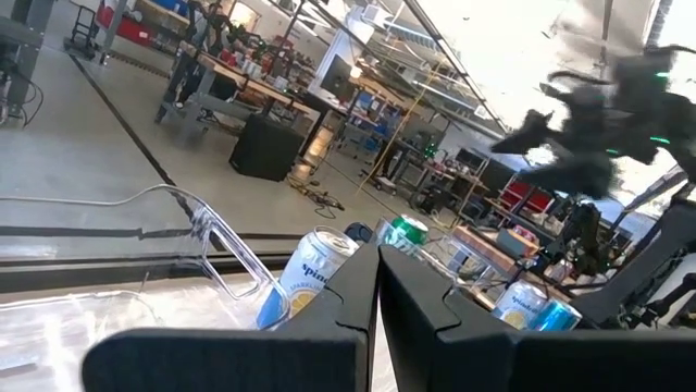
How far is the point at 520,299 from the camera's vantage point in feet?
2.072

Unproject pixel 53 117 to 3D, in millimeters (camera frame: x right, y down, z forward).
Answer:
(-2234, -619, 2627)

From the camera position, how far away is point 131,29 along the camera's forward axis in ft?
11.968

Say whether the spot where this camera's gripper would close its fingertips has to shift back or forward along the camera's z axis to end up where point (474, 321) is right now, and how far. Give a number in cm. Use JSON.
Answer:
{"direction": "back", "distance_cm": 4.9}

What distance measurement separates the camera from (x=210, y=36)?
11.104ft

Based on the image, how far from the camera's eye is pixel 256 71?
3.540 meters

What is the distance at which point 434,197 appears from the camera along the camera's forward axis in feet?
15.245

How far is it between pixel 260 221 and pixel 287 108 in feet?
5.029

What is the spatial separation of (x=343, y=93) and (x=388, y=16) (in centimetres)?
109.2

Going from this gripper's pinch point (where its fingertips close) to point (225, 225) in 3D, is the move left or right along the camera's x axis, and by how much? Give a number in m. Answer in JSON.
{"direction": "left", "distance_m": 0.116}

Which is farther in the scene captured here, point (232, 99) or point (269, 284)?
point (232, 99)

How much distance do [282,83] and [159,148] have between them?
1.376 meters

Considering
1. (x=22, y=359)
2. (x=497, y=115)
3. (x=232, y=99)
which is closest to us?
(x=22, y=359)

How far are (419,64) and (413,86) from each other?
0.270 meters

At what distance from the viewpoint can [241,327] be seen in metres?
0.353

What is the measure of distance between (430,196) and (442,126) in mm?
912

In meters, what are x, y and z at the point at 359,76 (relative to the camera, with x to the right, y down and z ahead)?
(0.119, -1.572, 4.524)

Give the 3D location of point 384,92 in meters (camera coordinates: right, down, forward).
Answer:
(0.443, -1.384, 4.552)

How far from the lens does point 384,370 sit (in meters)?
0.408

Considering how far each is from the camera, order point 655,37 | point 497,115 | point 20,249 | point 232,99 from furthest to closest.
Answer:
point 497,115, point 232,99, point 655,37, point 20,249

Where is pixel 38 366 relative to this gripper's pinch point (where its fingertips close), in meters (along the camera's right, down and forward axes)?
(-0.214, 0.090, 0.120)

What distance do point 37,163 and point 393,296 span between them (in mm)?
2675

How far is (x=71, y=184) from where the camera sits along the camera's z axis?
79.01 inches

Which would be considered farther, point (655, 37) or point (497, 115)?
point (497, 115)

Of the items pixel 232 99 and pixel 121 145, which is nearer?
pixel 121 145

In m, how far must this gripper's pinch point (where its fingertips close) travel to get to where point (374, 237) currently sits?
0.528

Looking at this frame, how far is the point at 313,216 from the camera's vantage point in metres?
3.550
